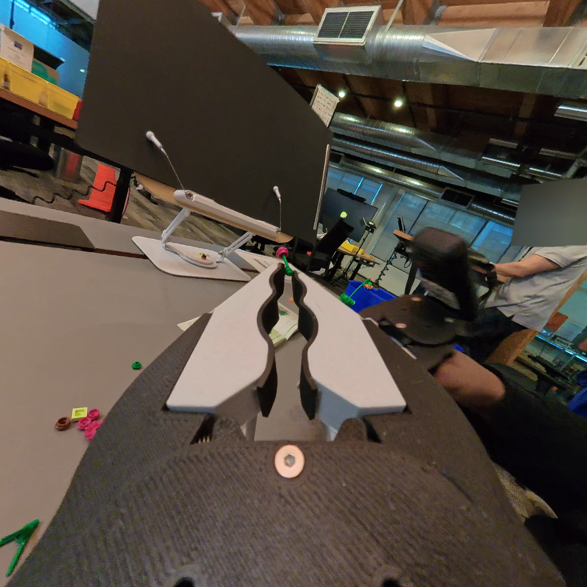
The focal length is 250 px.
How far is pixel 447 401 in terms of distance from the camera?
2.63 inches

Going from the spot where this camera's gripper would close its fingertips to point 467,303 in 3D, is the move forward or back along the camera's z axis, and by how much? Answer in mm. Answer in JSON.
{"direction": "forward", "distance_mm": 68}

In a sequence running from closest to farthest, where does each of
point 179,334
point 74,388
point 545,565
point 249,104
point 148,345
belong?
1. point 545,565
2. point 74,388
3. point 148,345
4. point 179,334
5. point 249,104

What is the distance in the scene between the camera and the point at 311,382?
0.07 meters

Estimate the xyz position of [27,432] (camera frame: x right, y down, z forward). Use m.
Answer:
(-0.165, 0.087, 0.153)

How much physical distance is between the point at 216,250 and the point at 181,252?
18.7 centimetres

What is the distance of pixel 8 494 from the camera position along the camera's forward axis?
0.418 feet

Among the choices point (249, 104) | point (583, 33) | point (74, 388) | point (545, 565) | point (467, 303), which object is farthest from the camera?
point (583, 33)

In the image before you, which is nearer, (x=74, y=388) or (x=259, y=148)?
(x=74, y=388)

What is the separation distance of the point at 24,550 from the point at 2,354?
14.1 centimetres

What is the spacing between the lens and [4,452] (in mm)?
141

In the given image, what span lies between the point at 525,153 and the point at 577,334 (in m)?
3.67

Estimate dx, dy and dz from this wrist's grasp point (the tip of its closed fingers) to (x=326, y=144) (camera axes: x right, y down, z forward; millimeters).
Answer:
(83, -355, 457)

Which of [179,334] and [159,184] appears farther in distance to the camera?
[159,184]

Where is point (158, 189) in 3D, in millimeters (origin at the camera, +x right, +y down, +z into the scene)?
(-204, -156, 371)

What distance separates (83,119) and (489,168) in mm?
5353

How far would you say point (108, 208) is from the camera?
8.228ft

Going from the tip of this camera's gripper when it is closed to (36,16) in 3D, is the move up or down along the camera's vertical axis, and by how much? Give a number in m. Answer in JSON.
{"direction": "up", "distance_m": 4.955}

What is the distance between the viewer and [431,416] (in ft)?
0.20

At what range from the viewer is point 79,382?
0.19 m

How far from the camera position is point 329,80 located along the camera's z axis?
176.76 inches

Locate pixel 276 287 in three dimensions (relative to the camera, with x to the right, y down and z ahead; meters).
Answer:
(-0.008, -0.003, 0.118)

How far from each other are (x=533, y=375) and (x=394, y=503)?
3.66 m

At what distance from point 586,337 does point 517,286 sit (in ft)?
16.39

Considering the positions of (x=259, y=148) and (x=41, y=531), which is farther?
(x=259, y=148)

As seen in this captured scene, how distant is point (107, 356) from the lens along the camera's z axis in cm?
22.9

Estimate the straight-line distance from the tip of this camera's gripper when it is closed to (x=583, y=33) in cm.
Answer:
317.5
